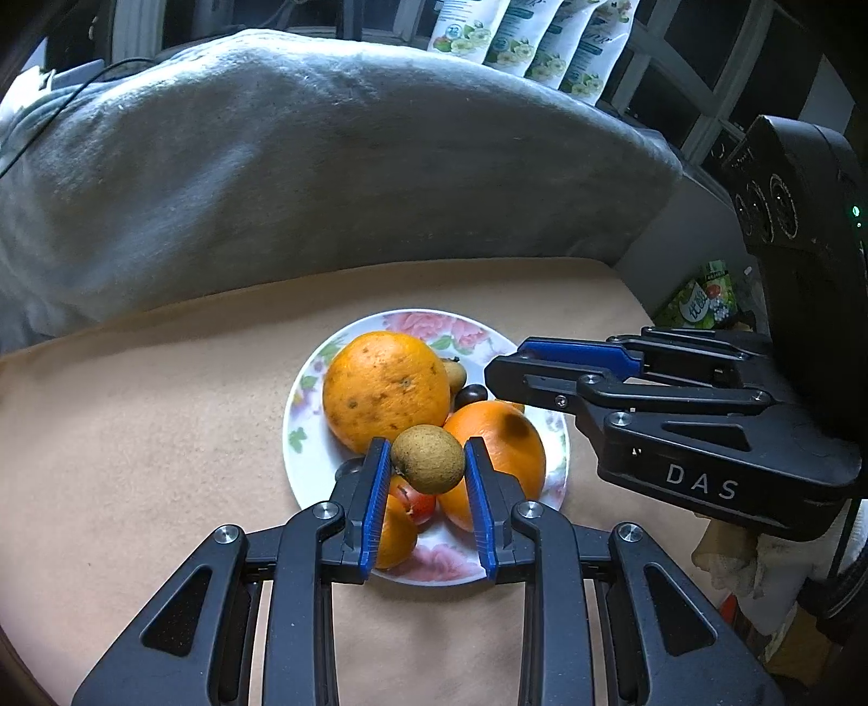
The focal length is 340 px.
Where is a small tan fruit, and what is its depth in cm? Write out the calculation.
Position in the image: (426, 454)
Opposite edges: (401, 434), (457, 483)
Size in the image = sqrt((457 - 401)**2 + (483 - 434)**2) = 74 px
Real size ~ 2.6 cm
Depth = focal length * real size / size in the image = 340 * 2.6 / 74 = 11.9 cm
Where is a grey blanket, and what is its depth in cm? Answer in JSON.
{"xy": [254, 158], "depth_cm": 14.8}
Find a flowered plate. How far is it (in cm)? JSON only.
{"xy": [444, 557], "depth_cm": 16.1}
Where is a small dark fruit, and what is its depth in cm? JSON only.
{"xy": [474, 390], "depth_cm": 22.3}
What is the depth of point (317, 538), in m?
0.07
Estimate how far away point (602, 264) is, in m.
0.40
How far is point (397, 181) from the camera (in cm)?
21.0
